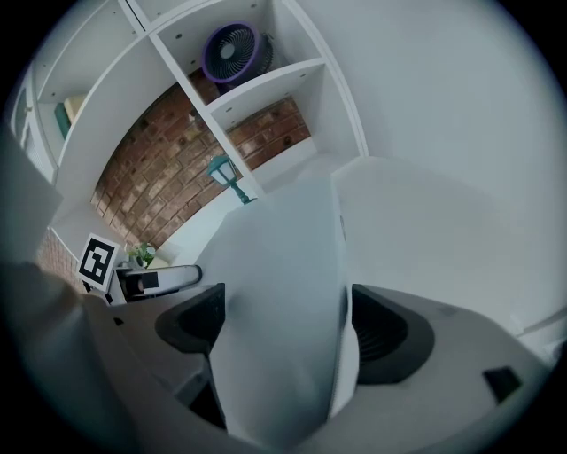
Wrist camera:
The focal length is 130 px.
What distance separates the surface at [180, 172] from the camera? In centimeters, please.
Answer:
Roughly 45.7 centimeters from the viewpoint.
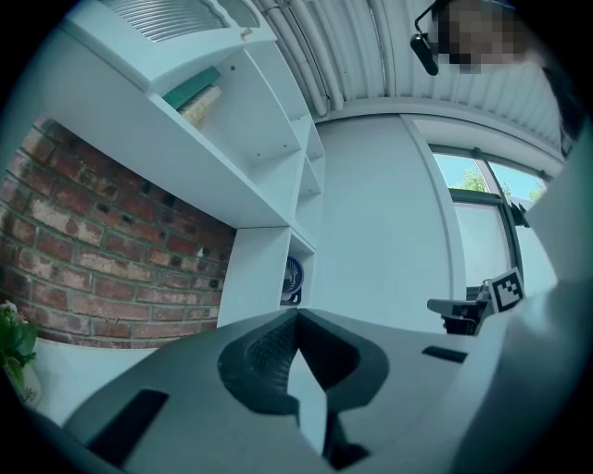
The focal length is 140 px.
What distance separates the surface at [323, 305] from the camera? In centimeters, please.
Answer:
Roughly 73.0 centimeters from the viewpoint.
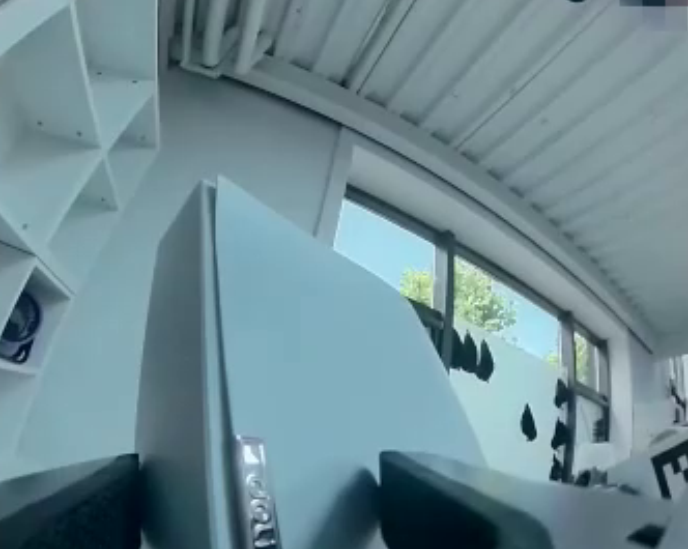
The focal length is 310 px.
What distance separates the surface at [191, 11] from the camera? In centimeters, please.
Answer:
Roughly 114.5 centimeters from the viewpoint.
